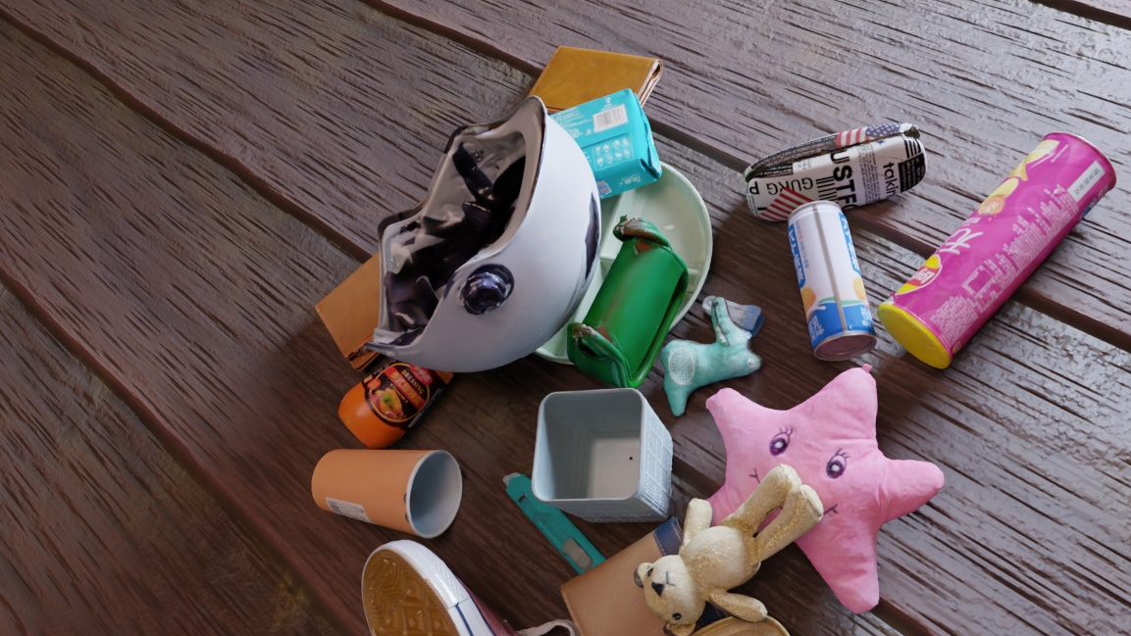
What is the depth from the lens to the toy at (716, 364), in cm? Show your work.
Edge pixels: (664, 386), (751, 334)
True span across the view ≈ 9.0 cm
Span in the image = √((751 − 664)² + (386 − 334)²) = 101 px
Focal length ≈ 900 px
Distance = focal length × true span / span in the image = 900 × 9.0 / 101 = 80.2 cm
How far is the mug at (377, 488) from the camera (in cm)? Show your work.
Edge pixels: (310, 491), (462, 495)
True span across the view ≈ 14.0 cm
Span in the image = √((462 − 310)² + (495 − 491)²) = 152 px
Distance = focal length × true span / span in the image = 900 × 14.0 / 152 = 82.9 cm
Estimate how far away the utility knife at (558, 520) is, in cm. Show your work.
Edge pixels: (507, 474), (594, 567)
True span across the view ≈ 11.1 cm
Span in the image = √((594 − 507)² + (567 − 474)²) = 127 px
Distance = focal length × true span / span in the image = 900 × 11.1 / 127 = 78.7 cm
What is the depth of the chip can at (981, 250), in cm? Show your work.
Edge pixels: (1096, 149), (902, 346)
True span across the view ≈ 22.7 cm
Span in the image = √((1096 − 902)² + (346 − 149)²) = 276 px
Distance = focal length × true span / span in the image = 900 × 22.7 / 276 = 74.0 cm
